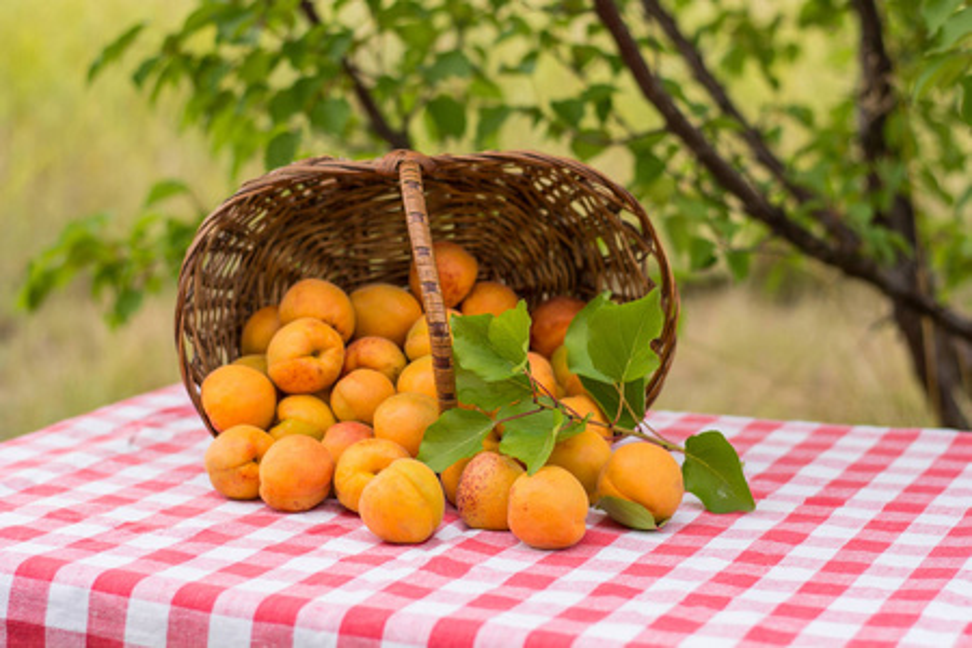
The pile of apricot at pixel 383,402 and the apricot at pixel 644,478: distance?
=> 16.3 centimetres
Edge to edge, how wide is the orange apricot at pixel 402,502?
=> 4.5 centimetres
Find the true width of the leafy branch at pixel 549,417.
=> 10.0 centimetres
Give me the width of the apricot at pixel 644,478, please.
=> 4.3 centimetres
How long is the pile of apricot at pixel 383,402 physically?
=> 27.7 centimetres
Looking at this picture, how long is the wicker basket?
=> 29.2 centimetres
